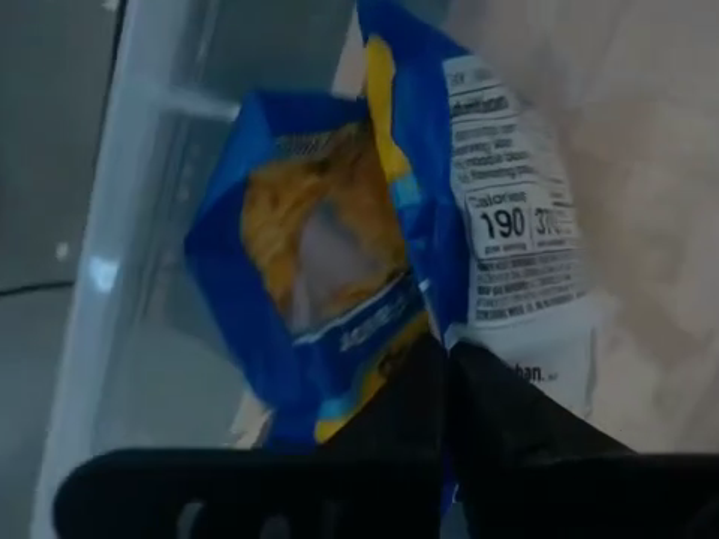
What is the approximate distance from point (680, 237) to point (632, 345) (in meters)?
0.049

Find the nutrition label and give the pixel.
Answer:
(507,348)

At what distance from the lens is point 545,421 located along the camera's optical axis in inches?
2.49

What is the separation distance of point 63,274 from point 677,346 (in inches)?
67.36

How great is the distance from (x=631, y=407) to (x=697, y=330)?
0.143 ft

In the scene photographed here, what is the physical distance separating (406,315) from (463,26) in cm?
13.7

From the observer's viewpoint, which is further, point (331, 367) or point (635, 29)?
point (635, 29)

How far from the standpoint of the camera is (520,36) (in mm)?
189

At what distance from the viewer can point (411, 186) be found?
0.102 metres

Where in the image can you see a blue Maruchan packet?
(495, 225)

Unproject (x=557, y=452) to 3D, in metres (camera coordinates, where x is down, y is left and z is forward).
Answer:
(0.022, -0.024, 0.055)

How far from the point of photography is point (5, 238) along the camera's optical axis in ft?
5.317

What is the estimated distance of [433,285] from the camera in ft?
0.325

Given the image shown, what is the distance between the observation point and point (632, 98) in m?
0.178

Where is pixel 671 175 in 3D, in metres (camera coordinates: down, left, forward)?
(-0.037, -0.122, 0.177)

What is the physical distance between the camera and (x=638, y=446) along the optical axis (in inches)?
7.94

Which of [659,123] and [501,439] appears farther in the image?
[659,123]

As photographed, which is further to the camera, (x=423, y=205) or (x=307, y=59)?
(x=307, y=59)

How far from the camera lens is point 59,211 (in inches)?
59.45
